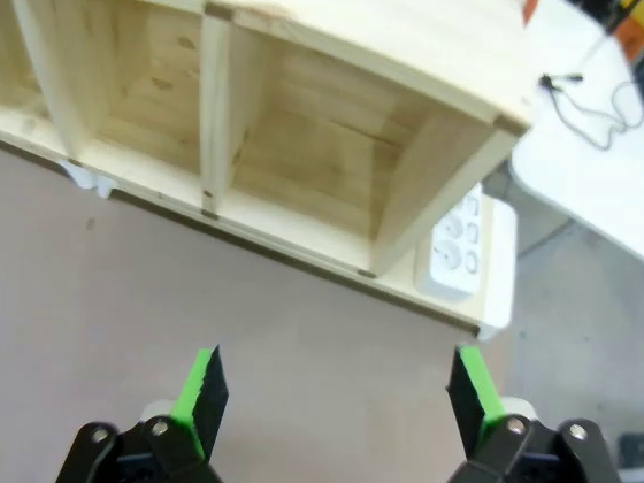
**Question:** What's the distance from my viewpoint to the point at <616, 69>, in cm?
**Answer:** 115.7cm

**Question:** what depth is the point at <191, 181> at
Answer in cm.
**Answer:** 46.0cm

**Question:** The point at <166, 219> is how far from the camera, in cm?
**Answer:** 50.7cm

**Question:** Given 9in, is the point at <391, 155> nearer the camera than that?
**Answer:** No

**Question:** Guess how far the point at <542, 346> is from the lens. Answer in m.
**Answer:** 1.608m

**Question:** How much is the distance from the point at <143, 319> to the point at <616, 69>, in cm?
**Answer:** 163.3cm

